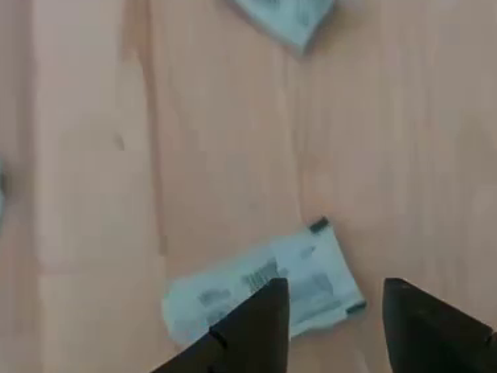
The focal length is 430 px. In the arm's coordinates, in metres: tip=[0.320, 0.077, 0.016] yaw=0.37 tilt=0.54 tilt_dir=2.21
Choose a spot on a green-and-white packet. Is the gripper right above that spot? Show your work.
Green-and-white packet: pixel (300, 258)
Where the gripper would land: (338, 296)
Error right in the picture ~ -0.013 m
Error up in the picture ~ 0.011 m
Picture right, in the arm's axes = (cos(yaw), sin(yaw)) = (cos(0.37), sin(0.37)) = (0.932, 0.362)
Picture up, in the arm's axes = (-sin(yaw), cos(yaw)) = (-0.362, 0.932)
Move = error right * picture right + error up * picture up = -0.013 * (0.932, 0.362) + 0.011 * (-0.362, 0.932) = (-0.016, 0.006) m
Goal = tip + move = (0.320, 0.077) + (-0.016, 0.006) = (0.304, 0.083) m
Length of the move = sqrt((-0.016)**2 + 0.006**2) = 0.017 m
Lined up (within 0.02 m)? 0.017 < 0.02, so yes
